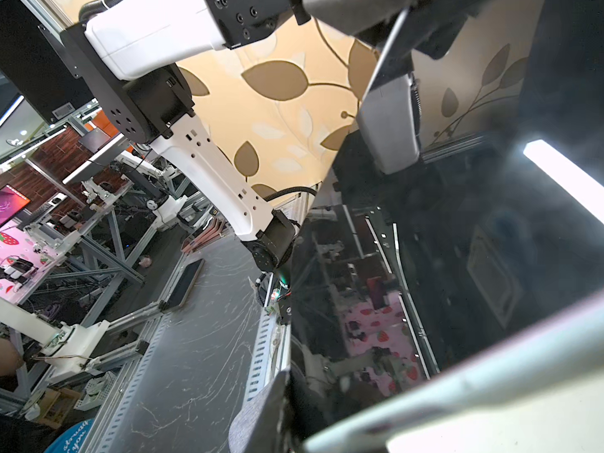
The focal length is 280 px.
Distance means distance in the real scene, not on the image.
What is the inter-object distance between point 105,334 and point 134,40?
3.049 feet

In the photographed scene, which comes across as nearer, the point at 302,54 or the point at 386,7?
the point at 386,7

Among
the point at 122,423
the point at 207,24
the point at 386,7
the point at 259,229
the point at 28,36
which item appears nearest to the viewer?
the point at 386,7

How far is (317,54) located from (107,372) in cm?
95.5

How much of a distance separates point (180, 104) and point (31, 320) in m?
0.83

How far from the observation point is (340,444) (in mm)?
65

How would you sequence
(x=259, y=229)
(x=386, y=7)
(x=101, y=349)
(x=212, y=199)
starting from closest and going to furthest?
(x=386, y=7) < (x=212, y=199) < (x=259, y=229) < (x=101, y=349)

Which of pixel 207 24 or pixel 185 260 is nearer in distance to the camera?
pixel 207 24

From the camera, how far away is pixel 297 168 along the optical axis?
2.581 feet

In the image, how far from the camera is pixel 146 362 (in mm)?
700

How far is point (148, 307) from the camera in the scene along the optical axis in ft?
2.79

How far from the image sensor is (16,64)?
0.67 meters

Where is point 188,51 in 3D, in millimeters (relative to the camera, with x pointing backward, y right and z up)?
(-246, -97, 140)

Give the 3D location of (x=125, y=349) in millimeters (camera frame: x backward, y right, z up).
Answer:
(-769, -467, -306)

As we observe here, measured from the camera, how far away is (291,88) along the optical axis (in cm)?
66.3

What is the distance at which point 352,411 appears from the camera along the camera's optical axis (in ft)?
0.21

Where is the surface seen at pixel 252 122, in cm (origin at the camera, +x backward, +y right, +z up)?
(-72.3, -12.4, 24.9)

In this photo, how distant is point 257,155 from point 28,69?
545mm

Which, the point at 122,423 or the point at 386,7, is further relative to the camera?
the point at 122,423

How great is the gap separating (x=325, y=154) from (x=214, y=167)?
0.40 metres

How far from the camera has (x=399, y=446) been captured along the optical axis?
300 millimetres

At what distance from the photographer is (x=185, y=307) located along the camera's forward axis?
30.25 inches

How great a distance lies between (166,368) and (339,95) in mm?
701
